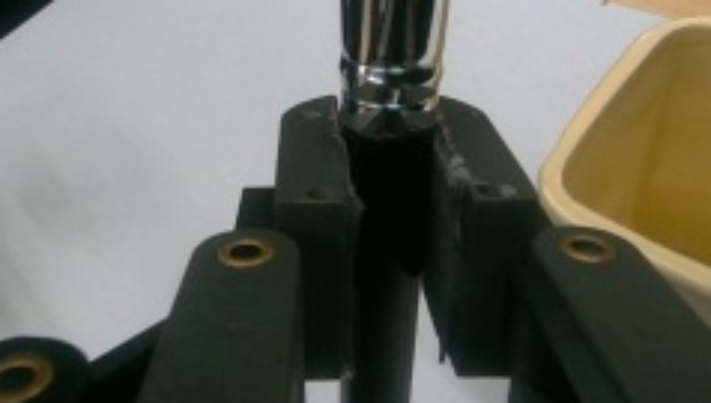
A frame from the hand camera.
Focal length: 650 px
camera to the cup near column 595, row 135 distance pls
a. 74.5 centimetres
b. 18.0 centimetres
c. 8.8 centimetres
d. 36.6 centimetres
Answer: b
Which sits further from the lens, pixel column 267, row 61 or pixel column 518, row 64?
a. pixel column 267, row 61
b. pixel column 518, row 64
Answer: a
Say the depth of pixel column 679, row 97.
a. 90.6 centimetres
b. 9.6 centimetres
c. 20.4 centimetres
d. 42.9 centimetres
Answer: c
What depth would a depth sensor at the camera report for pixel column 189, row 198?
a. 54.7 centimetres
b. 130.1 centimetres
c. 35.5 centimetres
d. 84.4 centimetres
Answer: c
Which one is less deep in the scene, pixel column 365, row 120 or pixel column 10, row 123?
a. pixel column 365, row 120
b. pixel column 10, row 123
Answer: a
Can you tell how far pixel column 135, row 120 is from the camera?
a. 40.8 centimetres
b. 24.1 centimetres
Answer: a
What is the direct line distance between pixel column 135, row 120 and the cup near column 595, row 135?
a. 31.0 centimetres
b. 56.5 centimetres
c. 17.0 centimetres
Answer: a
